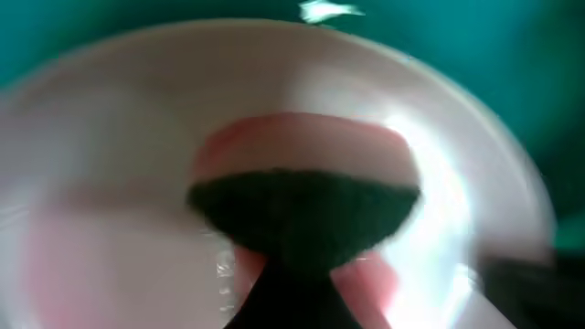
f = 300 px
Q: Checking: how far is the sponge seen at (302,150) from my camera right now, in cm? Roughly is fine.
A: That's 8 cm.
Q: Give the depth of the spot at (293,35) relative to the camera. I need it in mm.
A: Roughly 76 mm from the viewpoint.
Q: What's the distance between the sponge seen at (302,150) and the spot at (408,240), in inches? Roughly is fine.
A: 2 in
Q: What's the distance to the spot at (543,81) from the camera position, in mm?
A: The spot at (543,81) sits about 93 mm away.
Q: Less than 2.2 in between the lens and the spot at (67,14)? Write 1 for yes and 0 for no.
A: 0
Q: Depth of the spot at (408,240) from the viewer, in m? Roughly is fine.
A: I'd say 0.10 m.
